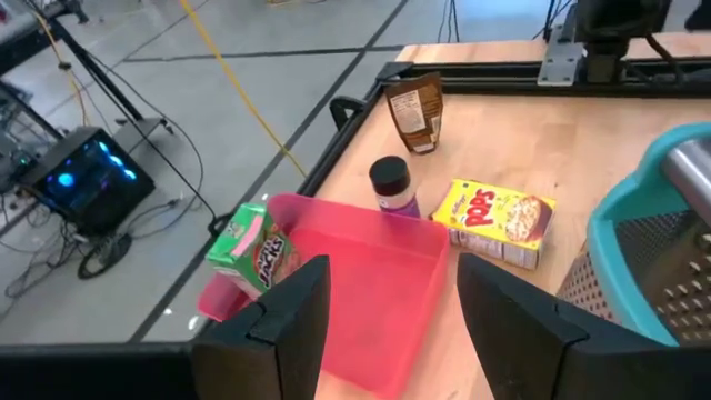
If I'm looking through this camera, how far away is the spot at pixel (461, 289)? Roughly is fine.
Approx. 10 cm.

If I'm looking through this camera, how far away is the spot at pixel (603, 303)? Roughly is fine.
Approx. 20 cm.

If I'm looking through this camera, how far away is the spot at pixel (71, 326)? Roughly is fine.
Approx. 176 cm.

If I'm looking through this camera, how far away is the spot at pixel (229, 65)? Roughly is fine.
Approx. 339 cm.

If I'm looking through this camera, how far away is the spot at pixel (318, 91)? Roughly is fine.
Approx. 256 cm.

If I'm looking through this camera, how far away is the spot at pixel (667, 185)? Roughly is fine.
Approx. 19 cm.

